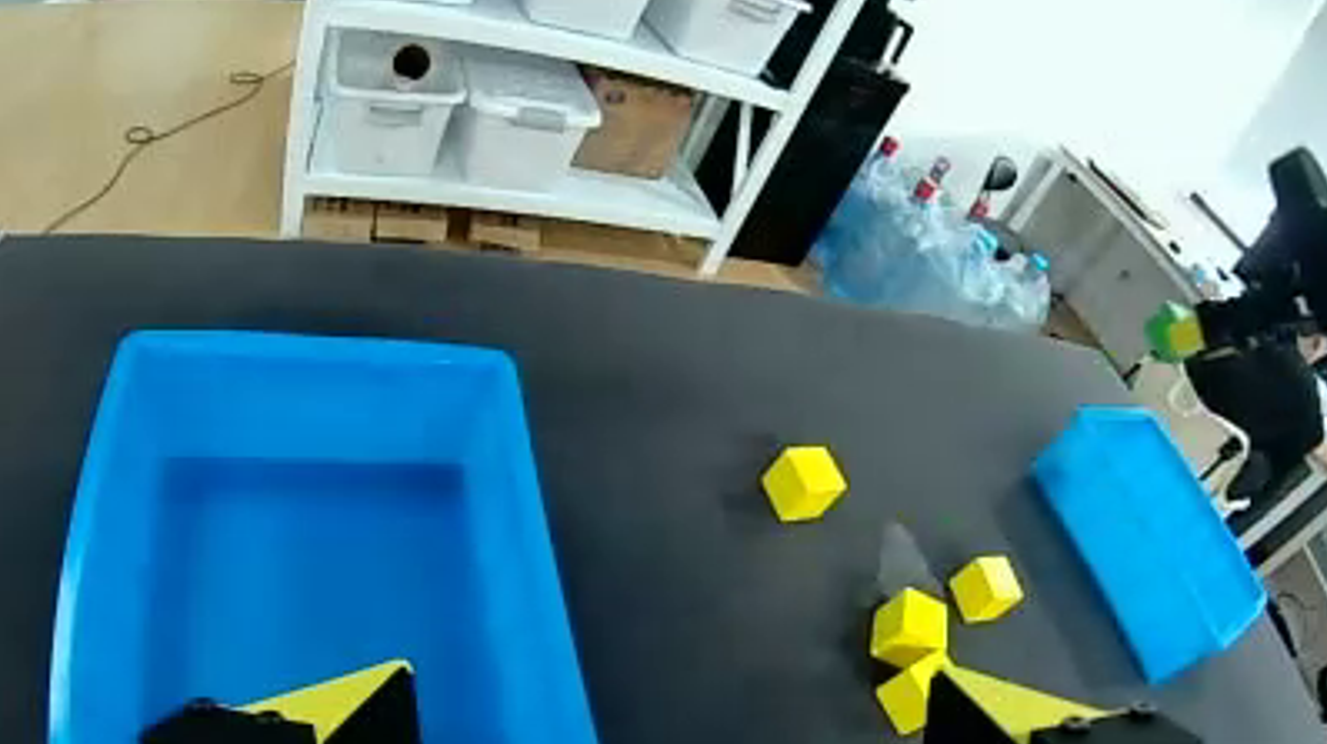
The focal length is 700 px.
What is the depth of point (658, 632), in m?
0.317
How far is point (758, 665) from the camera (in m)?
0.325
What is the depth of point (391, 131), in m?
1.347
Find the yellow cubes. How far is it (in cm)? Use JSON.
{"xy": [805, 478], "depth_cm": 38.3}
